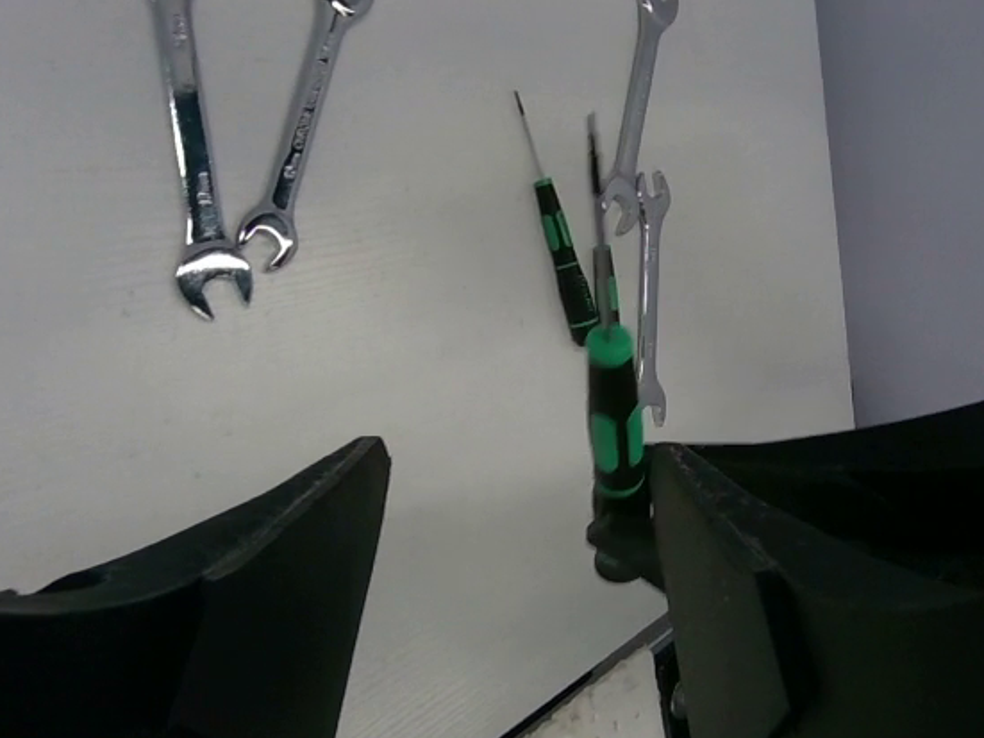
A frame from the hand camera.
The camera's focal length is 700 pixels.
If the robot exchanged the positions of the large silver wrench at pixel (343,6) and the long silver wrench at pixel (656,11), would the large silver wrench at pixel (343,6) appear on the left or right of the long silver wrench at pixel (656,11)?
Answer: right
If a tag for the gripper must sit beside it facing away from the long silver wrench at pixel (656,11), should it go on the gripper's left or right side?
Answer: left
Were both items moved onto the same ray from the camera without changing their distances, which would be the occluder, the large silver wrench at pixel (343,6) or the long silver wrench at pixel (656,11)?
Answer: the large silver wrench
